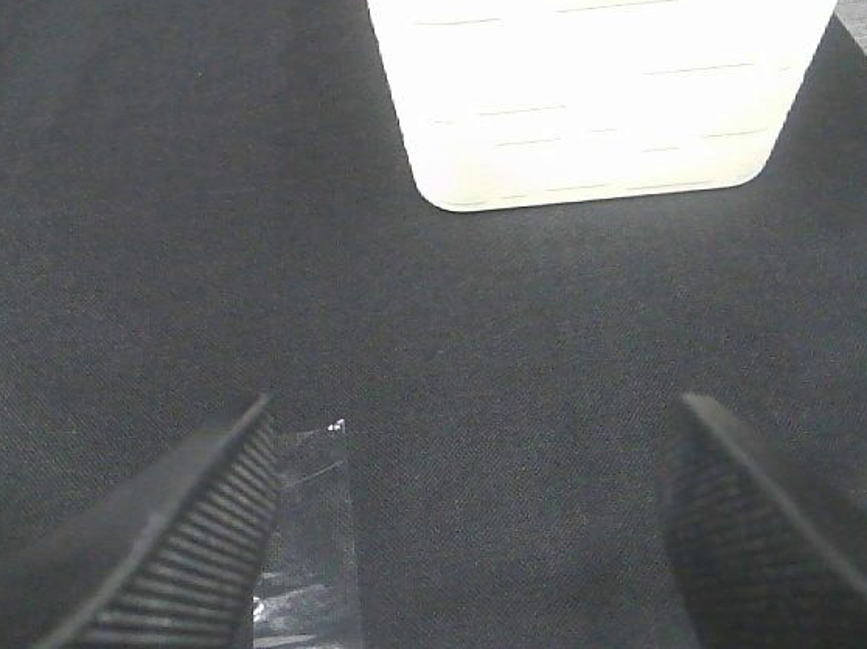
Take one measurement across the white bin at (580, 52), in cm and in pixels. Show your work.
True size ≈ 20.9 cm
Opposite edges: (383, 57), (811, 57)
Apparent size = 811 - 383 = 428 px
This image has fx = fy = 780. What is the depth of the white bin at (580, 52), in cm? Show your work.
Distance = focal length × true size / apparent size = 780 × 20.9 / 428 = 38.1 cm
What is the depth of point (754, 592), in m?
0.094
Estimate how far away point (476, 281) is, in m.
0.433
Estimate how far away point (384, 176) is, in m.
0.486
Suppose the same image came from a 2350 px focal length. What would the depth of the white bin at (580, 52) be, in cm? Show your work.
Distance = focal length × true size / apparent size = 2350 × 20.9 / 428 = 114.8 cm
